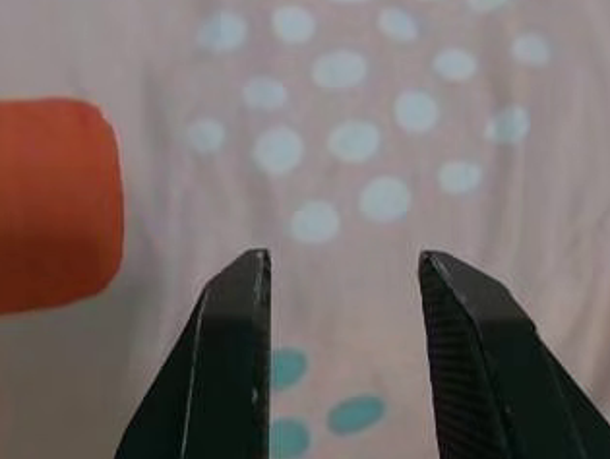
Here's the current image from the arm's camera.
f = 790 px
Input: Depth reading at the surface at (153,16)? Give it in inches. Round it. Return JSON.
Output: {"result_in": 8}
Input: The surface at (599,254): less than 22in from camera? Return JSON.
Output: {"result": true}
Input: What depth does the camera see the surface at (353,74) at? Give it in inches. Round it. Return JSON.
Output: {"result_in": 9}
